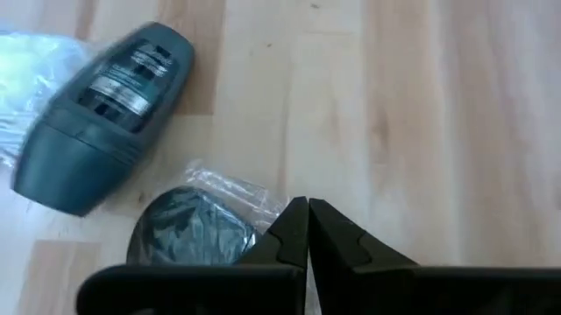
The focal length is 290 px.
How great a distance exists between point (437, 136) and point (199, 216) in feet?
0.434

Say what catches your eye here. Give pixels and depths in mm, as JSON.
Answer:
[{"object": "wrapped disc", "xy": [195, 238], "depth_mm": 141}, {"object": "grey deodorant stick", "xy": [98, 131], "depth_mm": 124}]

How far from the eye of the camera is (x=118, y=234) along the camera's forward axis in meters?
0.150

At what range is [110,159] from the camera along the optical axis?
127mm

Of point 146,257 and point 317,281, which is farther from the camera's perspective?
point 146,257

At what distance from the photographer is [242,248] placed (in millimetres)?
139

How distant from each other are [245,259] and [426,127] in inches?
5.21

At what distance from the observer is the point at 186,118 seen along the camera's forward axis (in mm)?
165

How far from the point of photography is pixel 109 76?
134 mm

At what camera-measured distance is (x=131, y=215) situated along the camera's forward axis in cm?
15.2

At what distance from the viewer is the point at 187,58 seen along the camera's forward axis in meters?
0.161

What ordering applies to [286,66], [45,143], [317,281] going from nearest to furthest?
[317,281]
[45,143]
[286,66]

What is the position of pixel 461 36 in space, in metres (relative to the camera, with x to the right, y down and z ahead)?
(0.107, -0.073, 0.166)

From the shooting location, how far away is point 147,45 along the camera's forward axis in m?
0.148

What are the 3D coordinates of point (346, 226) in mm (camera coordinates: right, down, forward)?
(18, 19, 79)

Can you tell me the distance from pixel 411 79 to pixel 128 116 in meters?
0.151

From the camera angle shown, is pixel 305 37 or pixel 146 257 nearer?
pixel 146 257

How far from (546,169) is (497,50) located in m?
0.071
